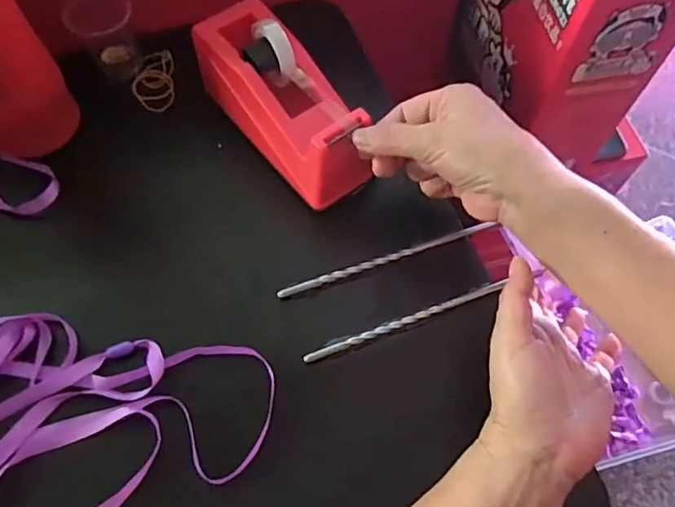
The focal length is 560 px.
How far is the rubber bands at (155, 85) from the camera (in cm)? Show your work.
Edges: (158, 51), (158, 113)
Physical size ~ 5.2 cm
Size in pixels = 113 - 51 = 62 px
Distance from the camera = focal length * physical size / size in pixels = 560 * 5.2 / 62 = 47.0 cm
